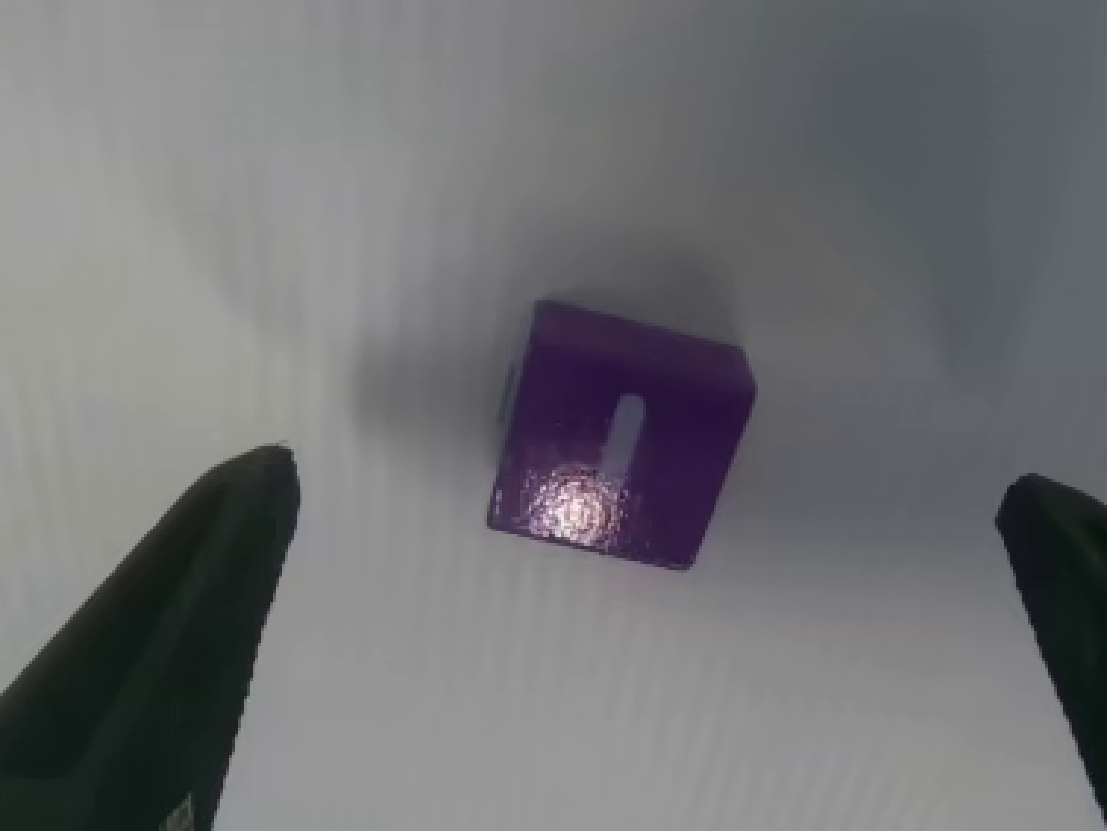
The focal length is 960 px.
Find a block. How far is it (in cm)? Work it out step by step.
Location: (629, 394)
Edge pixels: (505, 411), (730, 466)
Span in the image = sqrt((730 - 505)^2 + (466 - 411)^2) = 232 px
Actual span ≈ 3.0 cm
Distance from the camera = focal length * actual span / span in the image = 960 * 3.0 / 232 = 12.4 cm
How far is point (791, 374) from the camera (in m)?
0.135
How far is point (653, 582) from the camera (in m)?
0.154
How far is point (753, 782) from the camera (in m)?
0.176
